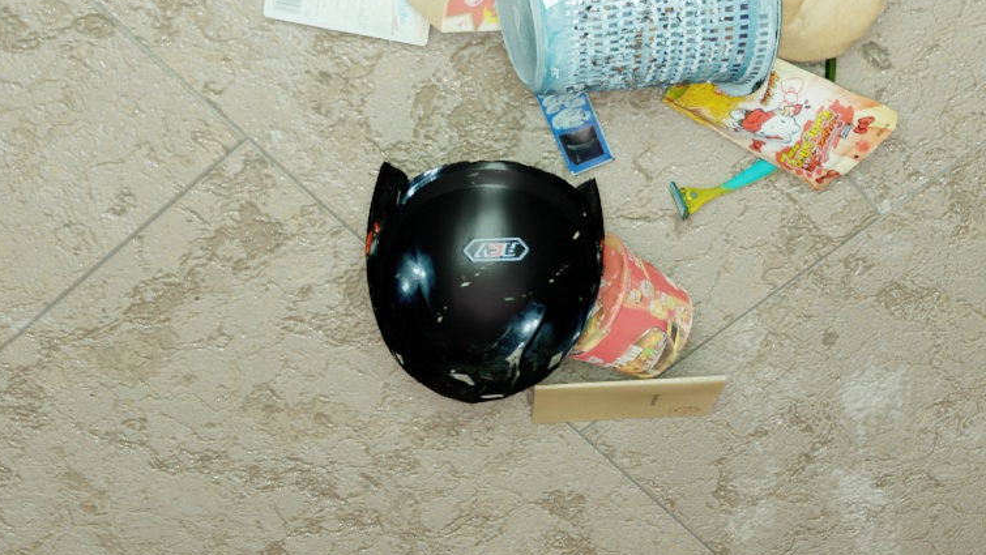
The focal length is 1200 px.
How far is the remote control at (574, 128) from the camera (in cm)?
121.5
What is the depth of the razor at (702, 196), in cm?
126.0
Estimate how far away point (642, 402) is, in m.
1.330
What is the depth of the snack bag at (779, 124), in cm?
119.3
